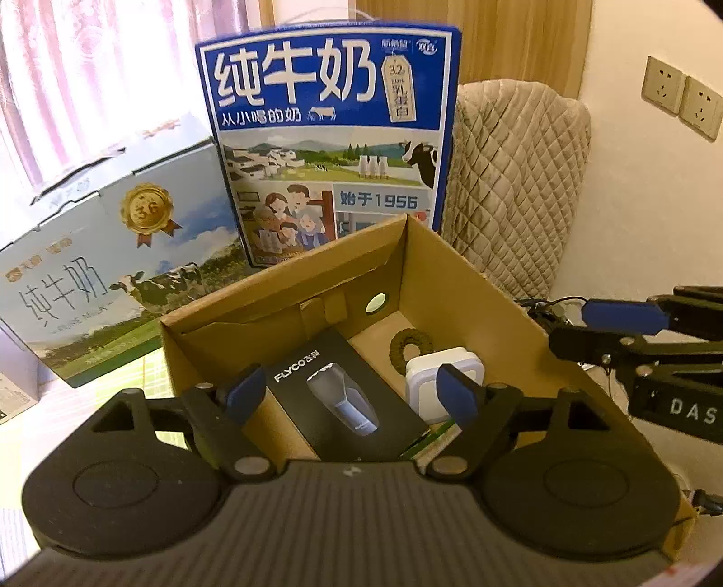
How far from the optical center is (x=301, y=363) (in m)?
0.275

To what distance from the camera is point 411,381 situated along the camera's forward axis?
9.78 inches

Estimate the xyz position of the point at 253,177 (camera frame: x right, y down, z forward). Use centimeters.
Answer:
(-10.0, -11.2, 31.9)

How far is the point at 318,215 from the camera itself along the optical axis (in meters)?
0.345

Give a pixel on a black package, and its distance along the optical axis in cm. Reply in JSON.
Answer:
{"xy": [344, 398], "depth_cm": 25.3}

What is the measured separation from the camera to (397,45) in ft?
0.688

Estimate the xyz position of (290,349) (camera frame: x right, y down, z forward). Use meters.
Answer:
(-0.055, 0.054, 0.293)

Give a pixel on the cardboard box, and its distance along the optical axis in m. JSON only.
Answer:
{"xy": [479, 289], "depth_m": 0.229}

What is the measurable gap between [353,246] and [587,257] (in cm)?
66.9

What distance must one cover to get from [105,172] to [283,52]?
0.180 m

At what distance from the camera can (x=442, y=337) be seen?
1.001 ft

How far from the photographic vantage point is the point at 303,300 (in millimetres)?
263

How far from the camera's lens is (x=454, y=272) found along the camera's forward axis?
0.249 meters

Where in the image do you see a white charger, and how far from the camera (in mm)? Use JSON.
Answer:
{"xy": [424, 394], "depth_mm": 251}

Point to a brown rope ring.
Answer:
[409, 348]

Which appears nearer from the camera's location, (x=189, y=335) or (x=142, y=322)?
(x=189, y=335)

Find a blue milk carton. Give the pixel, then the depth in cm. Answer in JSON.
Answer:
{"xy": [330, 149], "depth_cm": 28.8}

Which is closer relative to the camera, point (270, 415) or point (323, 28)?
point (323, 28)

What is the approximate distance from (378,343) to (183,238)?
0.214 m

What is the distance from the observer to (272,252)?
0.394m

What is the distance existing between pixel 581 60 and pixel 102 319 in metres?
0.860

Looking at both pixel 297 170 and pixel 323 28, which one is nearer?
pixel 323 28
